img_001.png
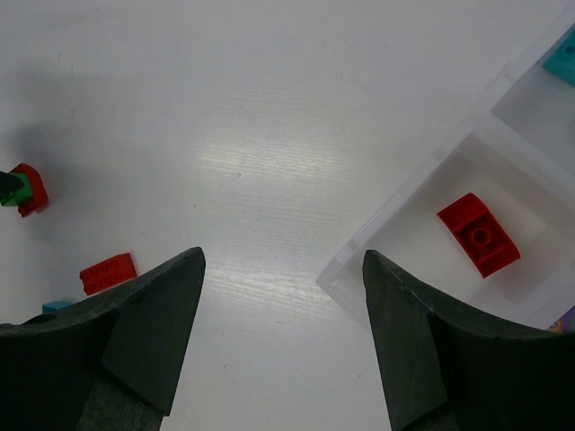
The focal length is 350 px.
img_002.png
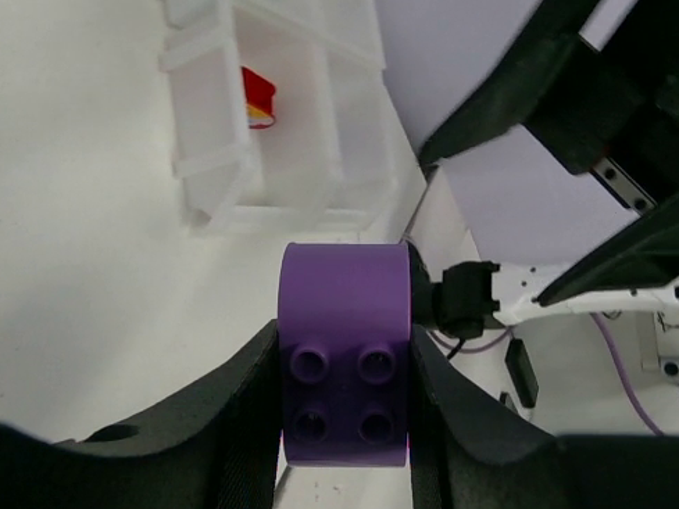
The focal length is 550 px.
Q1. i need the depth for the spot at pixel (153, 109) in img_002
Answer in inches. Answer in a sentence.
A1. From the lens, the spot at pixel (153, 109) in img_002 is about 17.4 in away.

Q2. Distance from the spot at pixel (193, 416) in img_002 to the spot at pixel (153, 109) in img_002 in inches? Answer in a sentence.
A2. The 3D distance between the spot at pixel (153, 109) in img_002 and the spot at pixel (193, 416) in img_002 comes to 16.0 in.

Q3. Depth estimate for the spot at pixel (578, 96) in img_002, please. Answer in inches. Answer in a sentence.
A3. Judging by eye, the spot at pixel (578, 96) in img_002 is 9.2 in from the camera.

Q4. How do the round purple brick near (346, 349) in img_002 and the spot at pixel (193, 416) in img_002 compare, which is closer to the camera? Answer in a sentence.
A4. When the round purple brick near (346, 349) in img_002 and the spot at pixel (193, 416) in img_002 are compared by distance to the camera, the closer is the spot at pixel (193, 416) in img_002.

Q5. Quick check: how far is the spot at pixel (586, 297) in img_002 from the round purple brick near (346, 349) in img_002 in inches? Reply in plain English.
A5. Straight-line distance, the spot at pixel (586, 297) in img_002 to the round purple brick near (346, 349) in img_002: 20.0 in.

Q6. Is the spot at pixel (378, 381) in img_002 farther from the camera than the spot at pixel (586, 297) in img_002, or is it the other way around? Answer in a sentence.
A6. Between the spot at pixel (586, 297) in img_002 and the spot at pixel (378, 381) in img_002, the one that lies farther from the camera is the spot at pixel (586, 297) in img_002.

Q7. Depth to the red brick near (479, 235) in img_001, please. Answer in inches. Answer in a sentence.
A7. The distance between the camera and the red brick near (479, 235) in img_001 comes out to 10.6 in.

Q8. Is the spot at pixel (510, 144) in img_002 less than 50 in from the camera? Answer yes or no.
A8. Yes.

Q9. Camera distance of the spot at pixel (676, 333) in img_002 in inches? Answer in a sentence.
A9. The spot at pixel (676, 333) in img_002 has a depth from the camera of 35.6 in.

